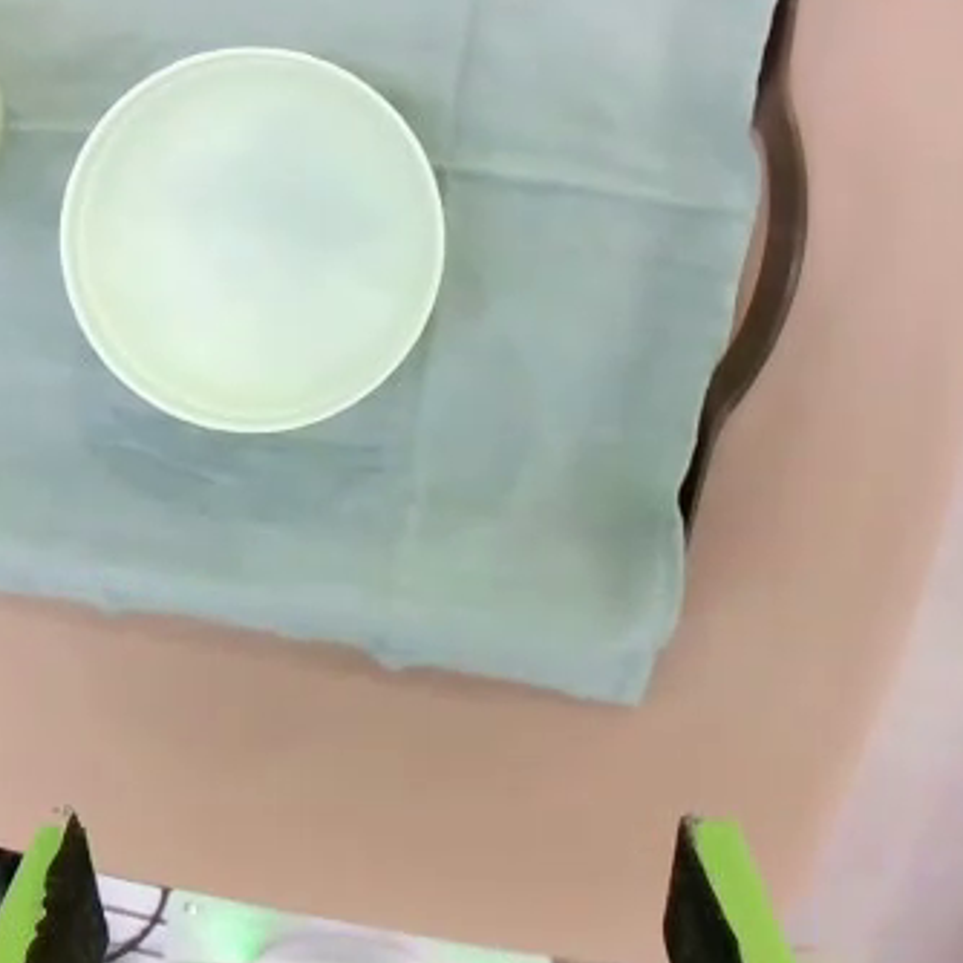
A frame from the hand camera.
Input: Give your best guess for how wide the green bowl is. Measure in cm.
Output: 11.7
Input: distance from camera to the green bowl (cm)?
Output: 33.1
